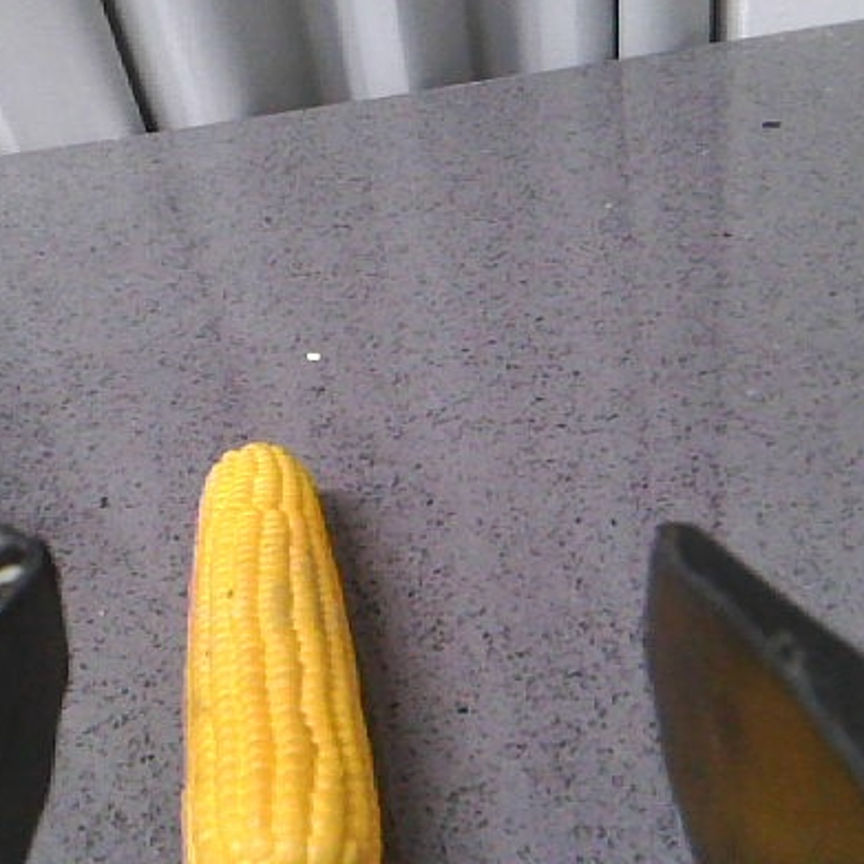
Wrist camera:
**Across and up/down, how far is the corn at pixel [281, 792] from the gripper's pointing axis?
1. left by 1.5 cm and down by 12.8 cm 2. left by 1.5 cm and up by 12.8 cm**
1

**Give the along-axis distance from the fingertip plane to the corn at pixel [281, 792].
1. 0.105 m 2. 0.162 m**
1

